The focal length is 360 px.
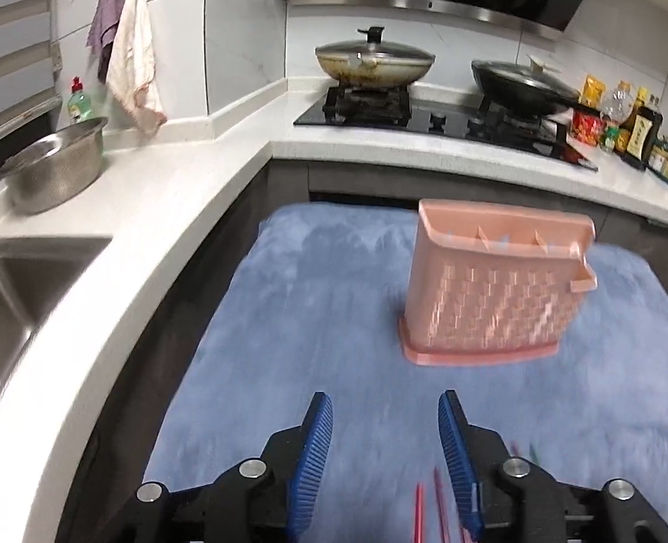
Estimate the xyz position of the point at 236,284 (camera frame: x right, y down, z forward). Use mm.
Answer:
(-123, 15, 441)

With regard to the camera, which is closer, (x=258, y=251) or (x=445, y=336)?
(x=445, y=336)

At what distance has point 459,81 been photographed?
1.06 meters

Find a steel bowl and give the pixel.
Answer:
[54,165]

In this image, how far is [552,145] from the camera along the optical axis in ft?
2.58

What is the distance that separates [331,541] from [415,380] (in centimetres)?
17.2

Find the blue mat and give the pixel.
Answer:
(325, 337)

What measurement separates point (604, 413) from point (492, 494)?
34.2cm

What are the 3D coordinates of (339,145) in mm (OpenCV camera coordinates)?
(7, -254, 695)

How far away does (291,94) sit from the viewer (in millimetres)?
1110

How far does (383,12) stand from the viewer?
956mm

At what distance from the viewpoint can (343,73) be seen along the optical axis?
2.619ft

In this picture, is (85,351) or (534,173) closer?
(85,351)

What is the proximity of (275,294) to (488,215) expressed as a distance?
0.836ft

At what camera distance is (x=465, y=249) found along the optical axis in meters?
0.25

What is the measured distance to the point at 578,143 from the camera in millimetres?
909

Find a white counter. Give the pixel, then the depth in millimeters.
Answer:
[92,290], 341 millimeters

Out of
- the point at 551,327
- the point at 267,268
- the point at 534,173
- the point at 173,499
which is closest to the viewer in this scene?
the point at 173,499

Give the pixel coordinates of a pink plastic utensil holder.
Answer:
[494, 290]

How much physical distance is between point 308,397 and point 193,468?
0.419 ft

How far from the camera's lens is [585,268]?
29.8cm
